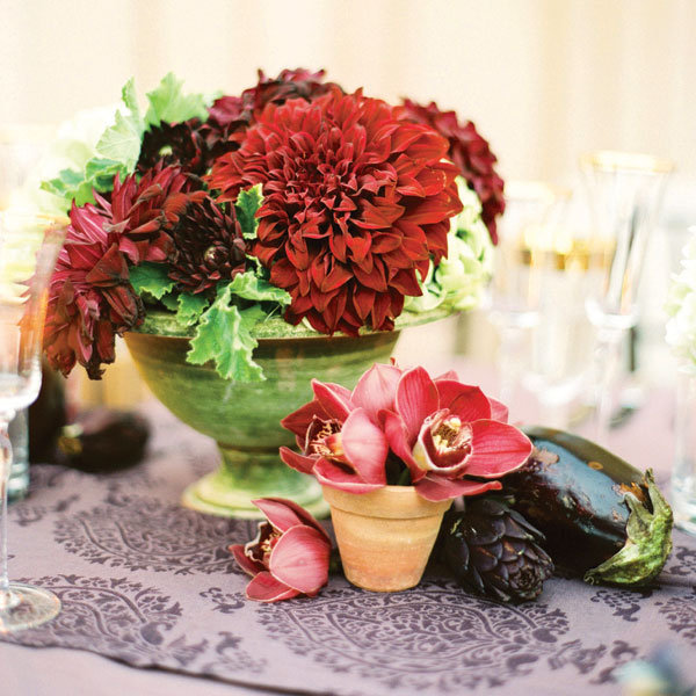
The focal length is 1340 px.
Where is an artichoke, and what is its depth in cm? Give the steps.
Pixel: (494, 551)
Edge pixels: (448, 513), (541, 588)
Apparent span = √((541 − 448)² + (588 − 513)²) = 119 px
Actual span ≈ 7.1 cm
Distance from the camera = focal length × actual span ÷ apparent span = 1340 × 7.1 ÷ 119 = 79.9 cm
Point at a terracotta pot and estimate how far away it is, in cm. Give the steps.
Pixel: (384, 535)
Edge pixels: (331, 517), (432, 549)
Apparent span = √((432 − 331)² + (549 − 517)²) = 106 px
Actual span ≈ 6.3 cm
Distance from the camera = focal length × actual span ÷ apparent span = 1340 × 6.3 ÷ 106 = 79.6 cm
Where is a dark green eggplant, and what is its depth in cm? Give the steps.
Pixel: (593, 509)
Edge pixels: (524, 430), (660, 570)
Apparent span = √((660 − 524)² + (570 − 430)²) = 195 px
Actual span ≈ 12.0 cm
Distance from the camera = focal length × actual span ÷ apparent span = 1340 × 12.0 ÷ 195 = 82.5 cm
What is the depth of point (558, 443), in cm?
86.1
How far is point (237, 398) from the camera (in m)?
0.899
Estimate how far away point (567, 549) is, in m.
0.834
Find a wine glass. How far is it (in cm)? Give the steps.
Pixel: (622, 260)
Edge pixels: (601, 443), (629, 153)
Apparent span = √((629 − 601)² + (443 − 153)²) = 291 px
Actual span ≈ 20.7 cm
Distance from the camera = focal length × actual span ÷ apparent span = 1340 × 20.7 ÷ 291 = 95.3 cm
